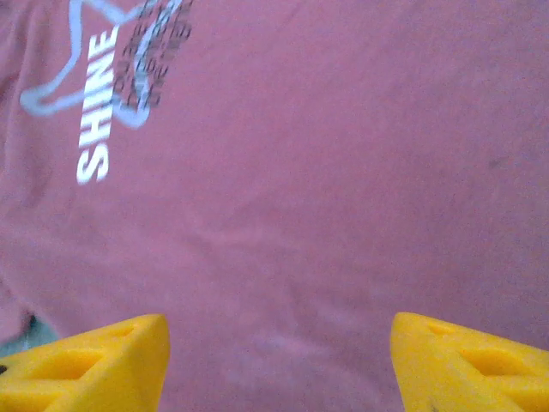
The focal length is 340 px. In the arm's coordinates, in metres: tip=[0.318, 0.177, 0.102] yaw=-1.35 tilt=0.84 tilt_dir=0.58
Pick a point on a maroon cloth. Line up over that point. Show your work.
Maroon cloth: pixel (334, 169)
Going straight down, the gripper lands at: (338, 322)
Offset right in the image ≈ 0.004 m
Offset up in the image ≈ 0.080 m
Image right, in the arm's axes = (cos(yaw), sin(yaw)) = (cos(-1.35), sin(-1.35)) = (0.219, -0.976)
Image up, in the arm's axes = (-sin(yaw), cos(yaw)) = (0.976, 0.219)
Move = offset right × image right + offset up × image up = 0.004 × (0.219, -0.976) + 0.080 × (0.976, 0.219) = (0.079, 0.014) m
Target = tip + move = (0.318, 0.177) + (0.079, 0.014) = (0.397, 0.191) m
Distance to move = √(0.079² + 0.014²) = 0.080 m
Lined up to begin with (within 0.02 m)? 0.080 ≥ 0.02, so no
